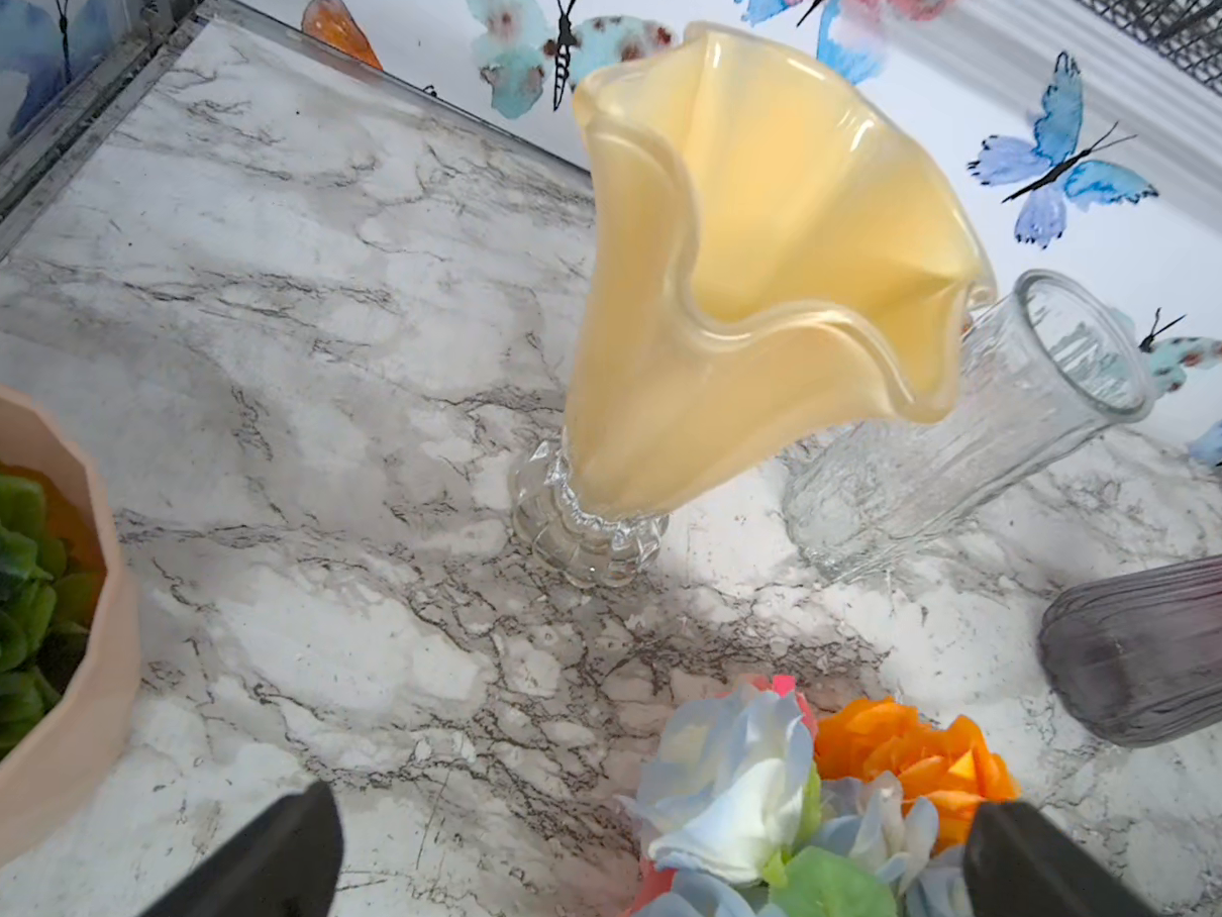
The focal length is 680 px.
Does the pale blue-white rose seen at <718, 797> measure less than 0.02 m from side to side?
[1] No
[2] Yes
[1]
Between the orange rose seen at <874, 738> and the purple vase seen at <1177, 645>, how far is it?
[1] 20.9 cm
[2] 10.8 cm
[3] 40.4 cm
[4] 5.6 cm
[1]
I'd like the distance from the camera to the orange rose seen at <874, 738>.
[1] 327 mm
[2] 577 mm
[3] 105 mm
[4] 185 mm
[1]
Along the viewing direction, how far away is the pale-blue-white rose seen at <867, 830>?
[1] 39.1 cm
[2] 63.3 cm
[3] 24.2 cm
[3]
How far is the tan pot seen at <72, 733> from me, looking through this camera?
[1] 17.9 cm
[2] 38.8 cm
[1]
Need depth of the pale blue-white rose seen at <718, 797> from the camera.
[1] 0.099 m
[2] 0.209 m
[2]
